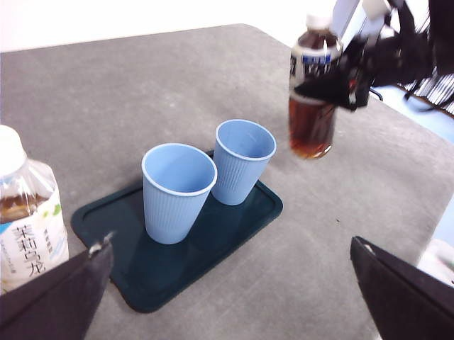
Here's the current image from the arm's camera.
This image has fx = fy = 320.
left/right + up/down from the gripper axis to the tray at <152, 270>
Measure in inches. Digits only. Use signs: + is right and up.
[-3.8, -6.8]
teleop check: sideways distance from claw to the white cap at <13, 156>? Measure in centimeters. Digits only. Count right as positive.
-13.2
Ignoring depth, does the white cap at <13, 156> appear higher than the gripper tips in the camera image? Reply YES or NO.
YES
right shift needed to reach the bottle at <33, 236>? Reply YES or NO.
NO
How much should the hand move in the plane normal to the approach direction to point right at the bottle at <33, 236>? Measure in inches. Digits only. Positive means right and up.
[-5.3, -1.9]
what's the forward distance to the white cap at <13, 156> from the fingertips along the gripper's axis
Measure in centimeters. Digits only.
7.9
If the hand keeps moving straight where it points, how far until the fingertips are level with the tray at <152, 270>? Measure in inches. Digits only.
8.2
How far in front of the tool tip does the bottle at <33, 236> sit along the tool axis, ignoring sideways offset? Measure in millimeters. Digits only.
85
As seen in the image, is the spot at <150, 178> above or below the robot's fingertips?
above
